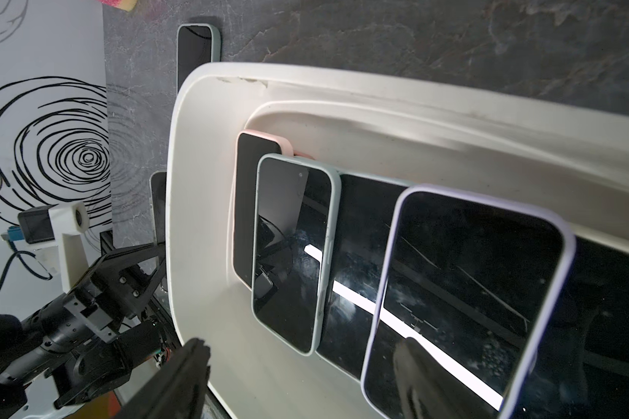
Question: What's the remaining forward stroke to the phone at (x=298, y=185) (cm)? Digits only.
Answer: 10.9

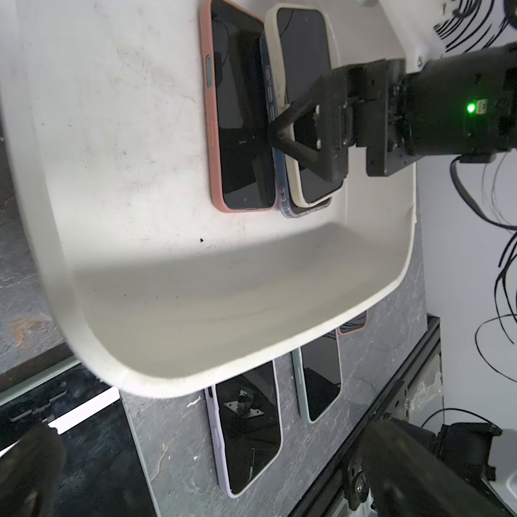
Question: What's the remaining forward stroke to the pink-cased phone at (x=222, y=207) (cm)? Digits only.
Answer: 17.6

